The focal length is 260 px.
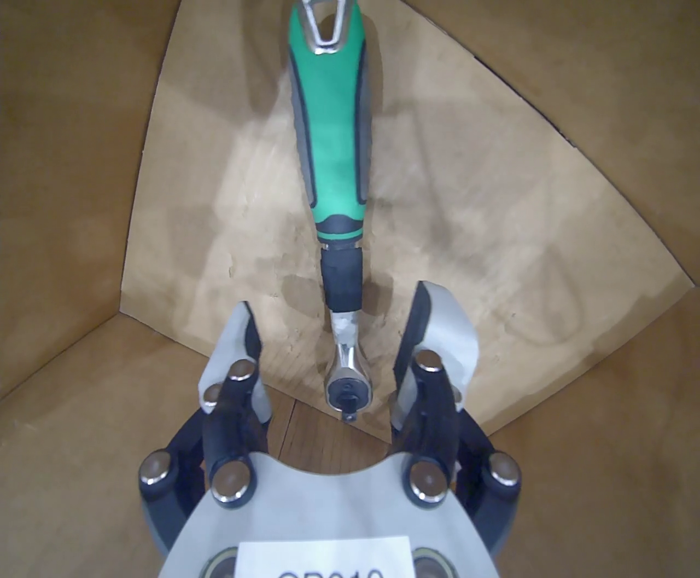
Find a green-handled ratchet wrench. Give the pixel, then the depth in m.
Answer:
(331, 120), 0.096 m

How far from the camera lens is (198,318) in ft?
0.62

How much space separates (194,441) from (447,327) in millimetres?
89

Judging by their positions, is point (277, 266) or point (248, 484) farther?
point (277, 266)

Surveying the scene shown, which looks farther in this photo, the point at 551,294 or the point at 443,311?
the point at 551,294

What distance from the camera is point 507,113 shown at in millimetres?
113

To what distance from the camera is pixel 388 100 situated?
11.6 centimetres

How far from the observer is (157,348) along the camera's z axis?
192 millimetres

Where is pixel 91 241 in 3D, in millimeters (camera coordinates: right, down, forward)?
(-143, -26, 140)

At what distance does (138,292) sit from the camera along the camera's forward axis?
18.4 centimetres

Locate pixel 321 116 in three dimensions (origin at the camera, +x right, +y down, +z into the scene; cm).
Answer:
(-0.9, -6.4, 9.6)

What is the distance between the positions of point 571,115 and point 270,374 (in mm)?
237

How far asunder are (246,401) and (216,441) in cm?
1.4

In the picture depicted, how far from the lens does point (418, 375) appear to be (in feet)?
0.27

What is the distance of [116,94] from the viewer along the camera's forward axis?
10.6 cm

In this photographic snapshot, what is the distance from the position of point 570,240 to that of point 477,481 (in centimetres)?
13.2

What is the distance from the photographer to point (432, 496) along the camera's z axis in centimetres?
5.6

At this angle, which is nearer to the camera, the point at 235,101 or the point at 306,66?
the point at 306,66
